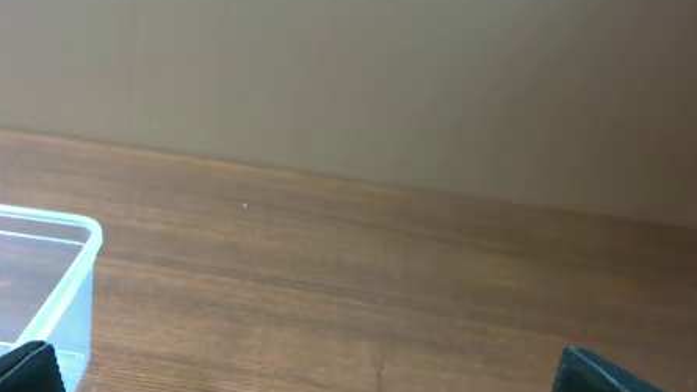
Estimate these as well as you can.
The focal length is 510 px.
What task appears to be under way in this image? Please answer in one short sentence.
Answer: The gripper is open above a mostly bare surface beside a container, but the specific task is not evident.
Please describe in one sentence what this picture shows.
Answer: The picture shows a brown wood-grain surface against a plain wall, with part of a clear plastic container at the left and two dark gripper tips at the lower edge.
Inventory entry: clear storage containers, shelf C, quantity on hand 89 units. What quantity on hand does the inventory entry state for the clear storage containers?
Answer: 89 units
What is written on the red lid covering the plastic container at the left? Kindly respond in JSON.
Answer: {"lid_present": false, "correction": "The visible part of the container is open and has no red lid, so there is no lid text to report."}
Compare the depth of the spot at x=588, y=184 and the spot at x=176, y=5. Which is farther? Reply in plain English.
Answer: The spot at x=588, y=184, by depth.
